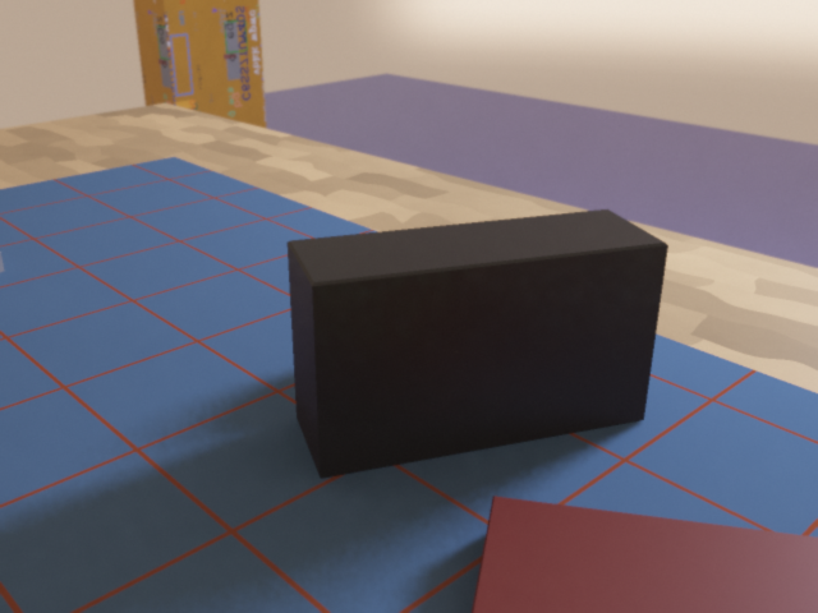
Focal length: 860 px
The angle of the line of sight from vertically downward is 66°.
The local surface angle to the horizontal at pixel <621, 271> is 90°.
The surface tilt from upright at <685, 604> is 90°.
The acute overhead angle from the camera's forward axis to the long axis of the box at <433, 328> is 72°.
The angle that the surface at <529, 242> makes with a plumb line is 90°.
